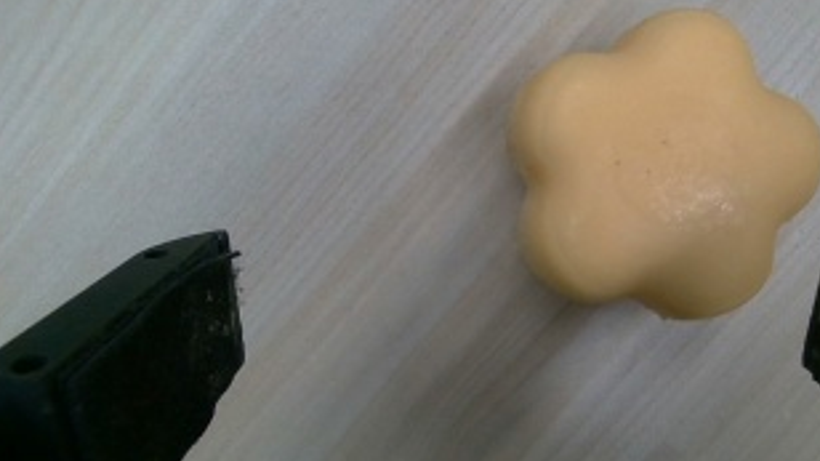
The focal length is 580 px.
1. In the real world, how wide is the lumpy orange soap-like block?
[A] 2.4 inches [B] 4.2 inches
A
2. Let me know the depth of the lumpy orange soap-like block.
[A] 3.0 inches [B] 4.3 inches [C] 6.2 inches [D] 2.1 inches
B
